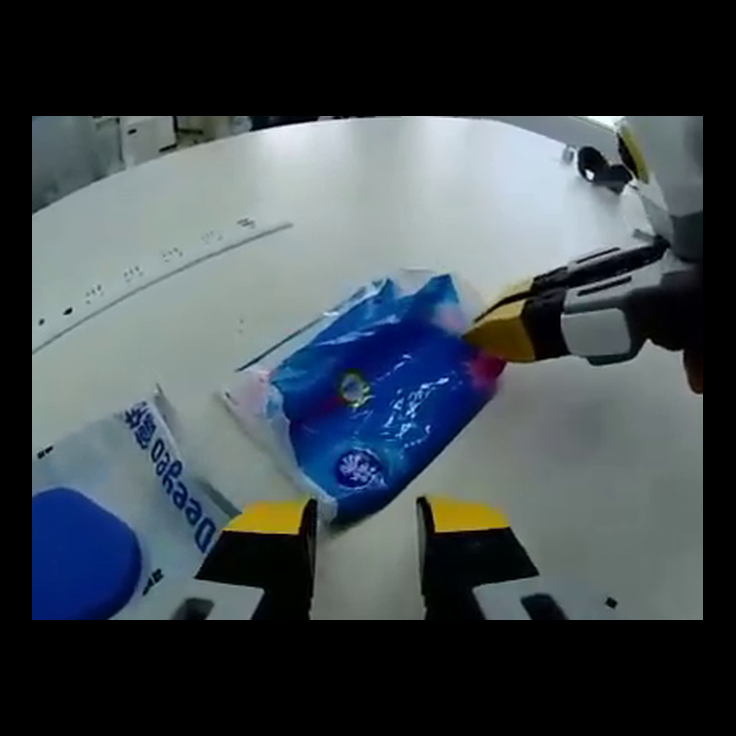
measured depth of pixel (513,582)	2.6 inches.
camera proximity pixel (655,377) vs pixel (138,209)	Pixel (655,377).
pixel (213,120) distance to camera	110.0 inches.
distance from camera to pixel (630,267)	5.3 inches.
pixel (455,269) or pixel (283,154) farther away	Pixel (283,154).
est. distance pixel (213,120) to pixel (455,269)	156.3 inches.
